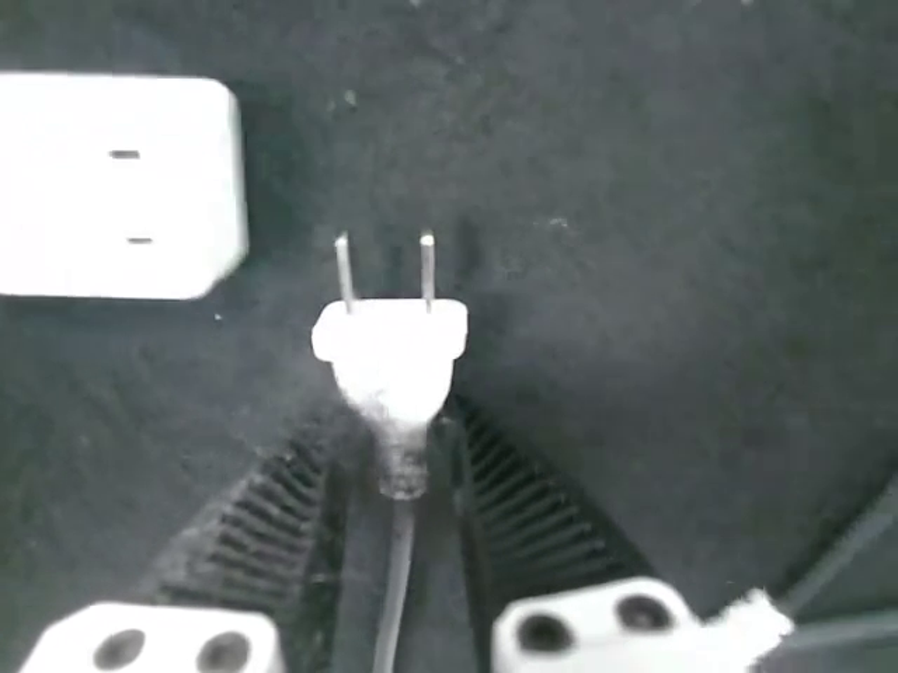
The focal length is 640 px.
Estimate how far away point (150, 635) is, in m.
0.072
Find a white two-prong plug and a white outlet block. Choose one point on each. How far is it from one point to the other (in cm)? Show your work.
White two-prong plug: at (390, 349), depth: about 10.5 cm
White outlet block: at (122, 164), depth: about 9.1 cm
Offset across the image: about 4.6 cm
Depth offset = 10.5 - 9.1 = 1.4 cm
Total distance = sqrt(offset across the image^2 + depth offset^2) = sqrt(4.6^2 + 1.4^2) = 4.8 cm
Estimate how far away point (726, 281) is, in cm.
11.3
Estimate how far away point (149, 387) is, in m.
0.124
